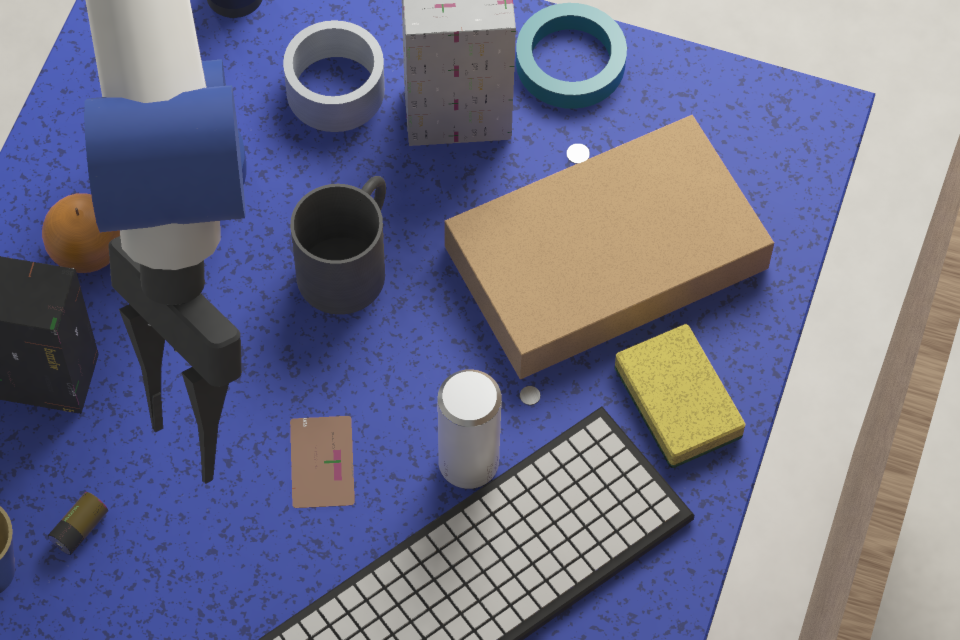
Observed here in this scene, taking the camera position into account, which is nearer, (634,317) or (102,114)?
(102,114)

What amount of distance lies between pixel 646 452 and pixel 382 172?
0.371m

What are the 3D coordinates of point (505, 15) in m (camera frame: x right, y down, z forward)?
(0.022, -0.267, 2.196)

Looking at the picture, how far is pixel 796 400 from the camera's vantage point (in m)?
3.076

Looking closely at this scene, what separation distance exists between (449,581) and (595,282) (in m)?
0.303

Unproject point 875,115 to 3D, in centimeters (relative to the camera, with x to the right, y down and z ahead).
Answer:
(51.6, -26.7, 327.0)

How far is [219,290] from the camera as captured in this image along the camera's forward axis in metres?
2.274

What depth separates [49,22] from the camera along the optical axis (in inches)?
130.95

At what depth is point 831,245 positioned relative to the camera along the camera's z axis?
10.428 ft

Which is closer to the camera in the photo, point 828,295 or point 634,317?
point 634,317

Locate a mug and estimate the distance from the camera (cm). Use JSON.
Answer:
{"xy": [340, 246], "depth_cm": 229.2}

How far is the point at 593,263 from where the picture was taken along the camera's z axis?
2.236 m

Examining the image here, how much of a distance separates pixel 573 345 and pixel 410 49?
29.9 centimetres

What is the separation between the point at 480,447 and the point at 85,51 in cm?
59.6

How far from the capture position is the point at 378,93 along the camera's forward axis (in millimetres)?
2344

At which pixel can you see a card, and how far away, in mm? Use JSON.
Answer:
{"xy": [322, 462], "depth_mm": 2194}

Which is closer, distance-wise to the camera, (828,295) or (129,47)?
(129,47)

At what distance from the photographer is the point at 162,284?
1.743m

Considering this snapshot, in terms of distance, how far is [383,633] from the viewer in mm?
2104
